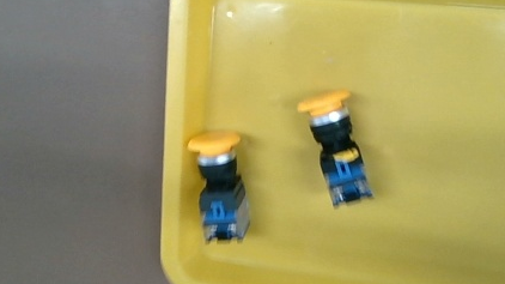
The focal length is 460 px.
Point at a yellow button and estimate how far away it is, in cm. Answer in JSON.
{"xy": [210, 143], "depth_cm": 33.8}
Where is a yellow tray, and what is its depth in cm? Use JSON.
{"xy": [491, 77], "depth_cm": 32.9}
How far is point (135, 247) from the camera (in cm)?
40.6
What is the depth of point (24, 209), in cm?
41.9
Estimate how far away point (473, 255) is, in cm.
35.6
